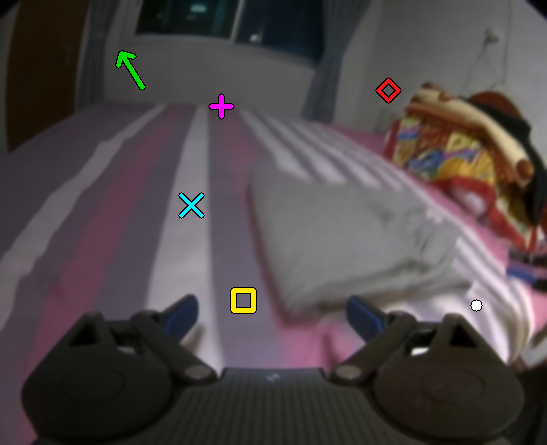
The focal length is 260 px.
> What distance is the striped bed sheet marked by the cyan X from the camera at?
33.3 cm
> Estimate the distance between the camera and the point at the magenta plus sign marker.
118.2 cm
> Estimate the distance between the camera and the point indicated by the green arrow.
124.7 cm
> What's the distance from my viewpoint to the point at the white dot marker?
27.7 cm
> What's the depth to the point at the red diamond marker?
168.2 cm
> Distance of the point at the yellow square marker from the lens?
21.9 cm
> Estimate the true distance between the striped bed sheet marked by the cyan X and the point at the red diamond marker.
206.2 cm
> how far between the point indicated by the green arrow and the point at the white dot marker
226.5 cm
